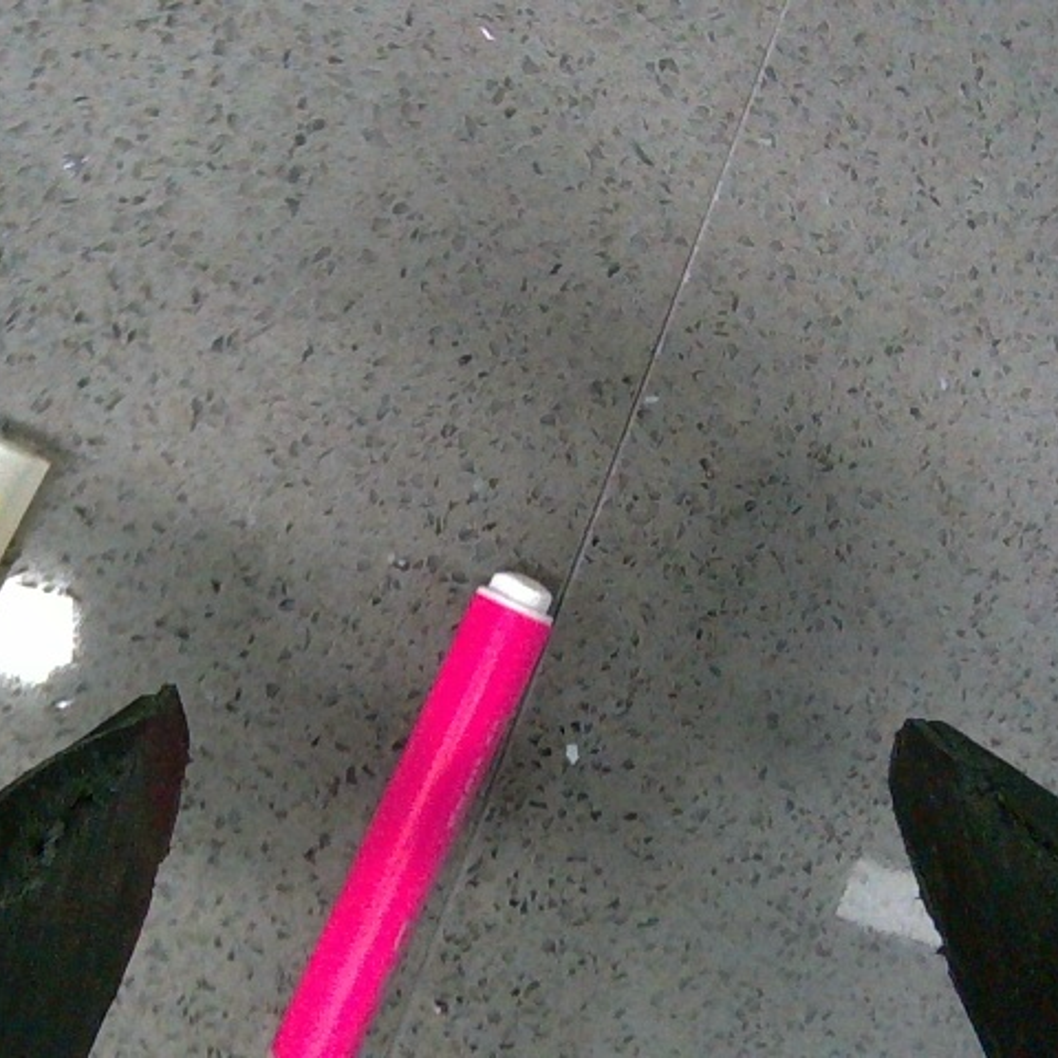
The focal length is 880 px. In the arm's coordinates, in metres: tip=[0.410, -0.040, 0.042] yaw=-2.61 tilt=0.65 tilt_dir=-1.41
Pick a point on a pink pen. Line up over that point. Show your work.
Pink pen: at (501, 638)
Going straight down, the gripper lands at: (424, 687)
Error right in the picture ≈ 0.012 m
Error up in the picture ≈ 0.009 m
Picture right, in the arm's axes = (cos(yaw), sin(yaw)) = (cos(-2.61), sin(-2.61)) = (-0.862, -0.507)
Picture up, in the arm's axes = (-sin(yaw), cos(yaw)) = (0.507, -0.862)
Move = error right · picture right + error up · picture up = 0.012 · (-0.862, -0.507) + 0.009 · (0.507, -0.862) = (-0.006, -0.014) m
Target = tip + move = (0.410, -0.040) + (-0.006, -0.014) = (0.404, -0.054) m
Distance to move = √((-0.006)² + (-0.014)²) = 0.015 m
Lined up to begin with (within 0.02 m)? 0.015 < 0.02, so yes
